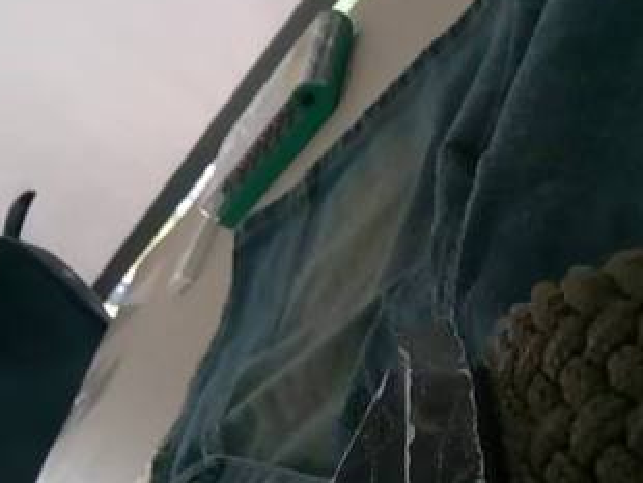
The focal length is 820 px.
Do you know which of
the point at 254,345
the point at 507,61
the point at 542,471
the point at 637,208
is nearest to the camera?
the point at 542,471

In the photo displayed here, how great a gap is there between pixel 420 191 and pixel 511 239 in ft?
0.354

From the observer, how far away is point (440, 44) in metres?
0.415

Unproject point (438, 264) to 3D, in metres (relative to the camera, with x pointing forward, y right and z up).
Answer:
(0.266, 0.039, -0.008)

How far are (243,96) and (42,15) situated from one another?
25.4 centimetres

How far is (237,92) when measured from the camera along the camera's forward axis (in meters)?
1.041

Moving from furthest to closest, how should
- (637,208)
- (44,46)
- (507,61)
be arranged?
(44,46)
(507,61)
(637,208)

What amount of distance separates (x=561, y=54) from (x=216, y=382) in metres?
0.274

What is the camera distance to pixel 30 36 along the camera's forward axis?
106.0 centimetres

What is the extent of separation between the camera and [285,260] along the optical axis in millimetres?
461

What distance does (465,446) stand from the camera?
0.066m

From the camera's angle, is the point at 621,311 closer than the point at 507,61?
Yes

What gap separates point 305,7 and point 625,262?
0.914 meters

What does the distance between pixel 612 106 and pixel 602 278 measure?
16.5cm

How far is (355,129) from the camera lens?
1.521ft

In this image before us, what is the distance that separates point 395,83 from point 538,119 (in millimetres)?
216

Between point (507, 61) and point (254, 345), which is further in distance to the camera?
point (254, 345)

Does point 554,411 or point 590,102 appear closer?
point 554,411

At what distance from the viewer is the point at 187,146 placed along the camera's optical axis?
112.1cm

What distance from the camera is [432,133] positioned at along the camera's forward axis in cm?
35.9

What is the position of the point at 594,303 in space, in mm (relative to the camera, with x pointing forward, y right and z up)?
(69, 24, -5)

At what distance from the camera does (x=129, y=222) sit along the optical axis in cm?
124.7

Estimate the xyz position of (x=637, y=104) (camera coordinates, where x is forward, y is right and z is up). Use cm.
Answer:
(21.4, 8.6, 3.8)
